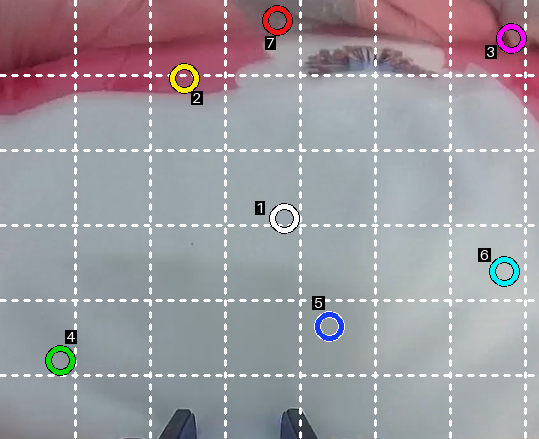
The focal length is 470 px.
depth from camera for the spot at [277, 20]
518 mm.

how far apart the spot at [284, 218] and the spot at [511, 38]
491 mm.

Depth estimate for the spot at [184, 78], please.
452 mm.

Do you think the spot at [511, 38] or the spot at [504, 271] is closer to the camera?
The spot at [504, 271].

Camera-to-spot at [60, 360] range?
160 mm.

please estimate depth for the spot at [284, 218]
220 mm.

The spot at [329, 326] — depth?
172 mm.

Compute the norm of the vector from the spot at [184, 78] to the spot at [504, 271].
359 mm.

